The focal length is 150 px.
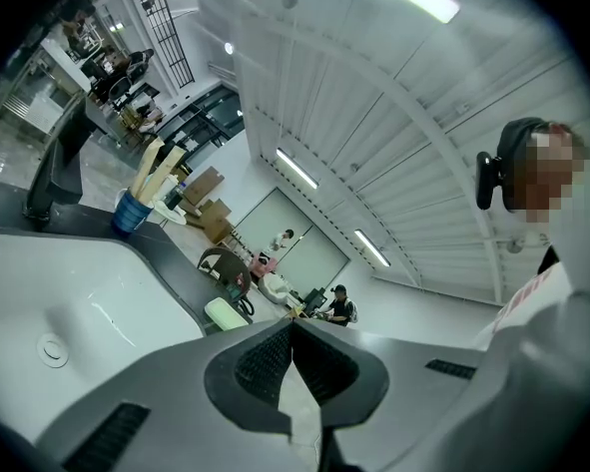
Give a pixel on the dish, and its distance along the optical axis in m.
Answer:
(226, 314), 0.325 m

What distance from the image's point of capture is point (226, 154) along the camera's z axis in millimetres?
4412

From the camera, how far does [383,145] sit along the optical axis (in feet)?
5.425

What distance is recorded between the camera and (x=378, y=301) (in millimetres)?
3838

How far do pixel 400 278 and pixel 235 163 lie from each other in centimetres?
606.8

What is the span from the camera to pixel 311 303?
3986 millimetres

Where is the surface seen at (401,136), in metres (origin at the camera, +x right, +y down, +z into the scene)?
(1.237, -1.170, 1.379)

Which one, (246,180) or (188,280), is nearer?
(188,280)

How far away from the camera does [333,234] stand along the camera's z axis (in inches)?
190.86

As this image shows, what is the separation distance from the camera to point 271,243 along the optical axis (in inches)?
131.34

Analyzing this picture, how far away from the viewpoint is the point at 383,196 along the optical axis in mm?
2315

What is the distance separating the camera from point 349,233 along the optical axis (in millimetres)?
4360

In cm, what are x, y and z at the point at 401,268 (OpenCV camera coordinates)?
(281.0, 83.3, 345.1)

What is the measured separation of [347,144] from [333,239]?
3183 mm

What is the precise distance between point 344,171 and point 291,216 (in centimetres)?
255.5

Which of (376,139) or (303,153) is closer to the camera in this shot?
(376,139)

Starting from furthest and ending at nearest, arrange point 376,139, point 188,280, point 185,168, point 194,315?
point 185,168 → point 376,139 → point 188,280 → point 194,315

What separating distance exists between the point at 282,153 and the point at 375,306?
15.199 feet
